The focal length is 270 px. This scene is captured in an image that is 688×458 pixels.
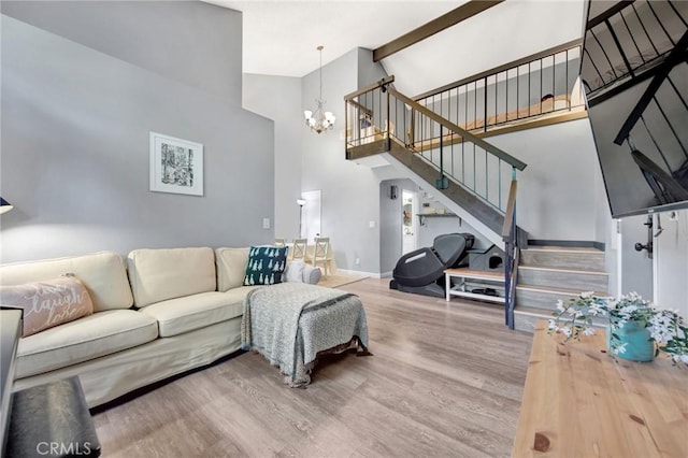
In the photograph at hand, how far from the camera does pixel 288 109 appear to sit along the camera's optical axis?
6875 mm

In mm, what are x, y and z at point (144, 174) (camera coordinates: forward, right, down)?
(2527, -1852, -504)

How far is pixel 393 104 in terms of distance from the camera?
649 centimetres

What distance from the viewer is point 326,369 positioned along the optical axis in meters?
2.08

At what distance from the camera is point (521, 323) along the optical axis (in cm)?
271

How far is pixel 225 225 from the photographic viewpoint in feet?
10.5

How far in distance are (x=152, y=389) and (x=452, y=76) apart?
7.12 meters

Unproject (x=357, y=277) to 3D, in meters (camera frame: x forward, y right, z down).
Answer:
(5.71, 0.28, 1.03)

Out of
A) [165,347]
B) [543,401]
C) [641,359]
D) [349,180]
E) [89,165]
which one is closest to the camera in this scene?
[543,401]

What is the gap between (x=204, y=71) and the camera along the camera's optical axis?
11.0 ft

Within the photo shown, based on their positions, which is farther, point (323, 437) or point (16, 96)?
point (16, 96)

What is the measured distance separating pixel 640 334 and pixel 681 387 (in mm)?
178

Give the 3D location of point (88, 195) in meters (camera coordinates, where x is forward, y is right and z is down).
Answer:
(2.21, -2.07, -0.27)

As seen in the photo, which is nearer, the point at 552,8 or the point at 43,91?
the point at 43,91

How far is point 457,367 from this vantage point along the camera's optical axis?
207 cm

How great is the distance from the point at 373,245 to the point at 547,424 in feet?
16.6

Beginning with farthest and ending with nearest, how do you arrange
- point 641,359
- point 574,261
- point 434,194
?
1. point 434,194
2. point 574,261
3. point 641,359

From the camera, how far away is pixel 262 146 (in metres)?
3.59

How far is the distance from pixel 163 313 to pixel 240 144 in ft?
7.09

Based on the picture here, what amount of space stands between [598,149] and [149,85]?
3.50m

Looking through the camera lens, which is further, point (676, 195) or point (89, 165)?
point (89, 165)

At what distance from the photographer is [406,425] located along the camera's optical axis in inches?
58.2

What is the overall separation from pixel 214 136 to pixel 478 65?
5511 millimetres
